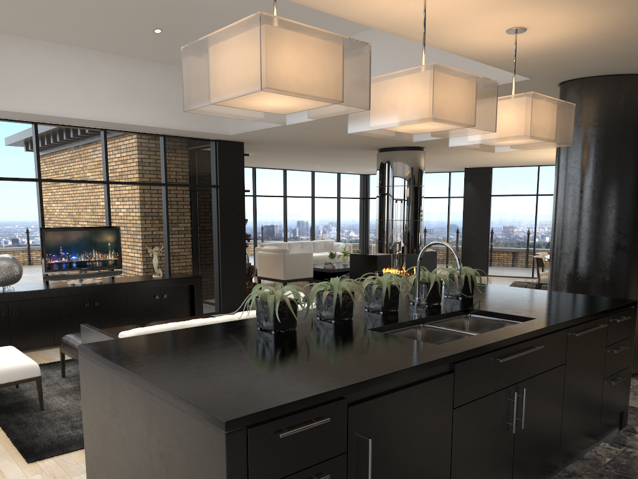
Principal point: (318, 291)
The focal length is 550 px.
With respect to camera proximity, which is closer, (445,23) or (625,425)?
(445,23)

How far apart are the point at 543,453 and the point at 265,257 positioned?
9.67 meters

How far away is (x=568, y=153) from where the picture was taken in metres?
4.71

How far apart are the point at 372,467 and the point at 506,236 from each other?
42.1 ft

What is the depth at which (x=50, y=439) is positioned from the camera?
3958 millimetres

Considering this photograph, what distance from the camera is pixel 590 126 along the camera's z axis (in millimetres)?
4579

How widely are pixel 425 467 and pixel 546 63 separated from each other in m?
3.36

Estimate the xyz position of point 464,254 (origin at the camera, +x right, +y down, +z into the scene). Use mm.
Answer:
(3758, -983, 14206)

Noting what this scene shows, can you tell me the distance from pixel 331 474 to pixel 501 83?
4.16m

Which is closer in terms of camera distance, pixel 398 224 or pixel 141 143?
pixel 141 143

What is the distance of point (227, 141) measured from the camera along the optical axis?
28.2ft

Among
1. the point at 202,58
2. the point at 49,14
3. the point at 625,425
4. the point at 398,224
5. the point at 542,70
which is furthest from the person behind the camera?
the point at 398,224

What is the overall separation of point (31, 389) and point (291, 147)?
602cm

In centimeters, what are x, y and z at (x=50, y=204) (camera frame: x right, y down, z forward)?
(-345, -112, 708)

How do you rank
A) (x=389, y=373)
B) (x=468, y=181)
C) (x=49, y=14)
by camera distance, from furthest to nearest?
(x=468, y=181), (x=49, y=14), (x=389, y=373)

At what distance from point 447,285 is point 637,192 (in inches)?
94.6

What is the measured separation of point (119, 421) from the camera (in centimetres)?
210

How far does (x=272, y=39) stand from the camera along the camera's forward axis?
187cm

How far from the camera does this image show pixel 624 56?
155 inches

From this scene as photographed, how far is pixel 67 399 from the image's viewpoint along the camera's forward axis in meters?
4.80

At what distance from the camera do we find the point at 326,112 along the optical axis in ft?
7.89

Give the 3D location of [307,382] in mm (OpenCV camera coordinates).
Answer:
(-39, 302, 1855)

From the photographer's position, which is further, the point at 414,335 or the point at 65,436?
the point at 65,436
